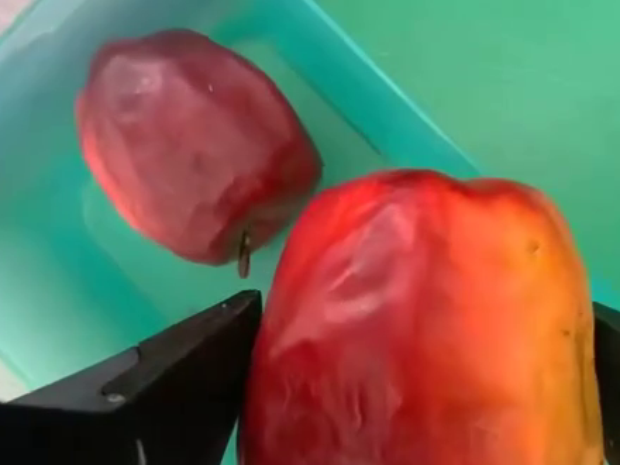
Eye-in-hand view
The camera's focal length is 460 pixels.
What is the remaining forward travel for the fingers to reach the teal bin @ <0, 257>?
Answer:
About 7.3 centimeters along the axis.
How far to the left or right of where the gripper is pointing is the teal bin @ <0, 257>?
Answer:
16.1 centimeters left to line up with the teal bin @ <0, 257>.
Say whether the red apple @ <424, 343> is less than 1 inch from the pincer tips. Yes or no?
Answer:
no
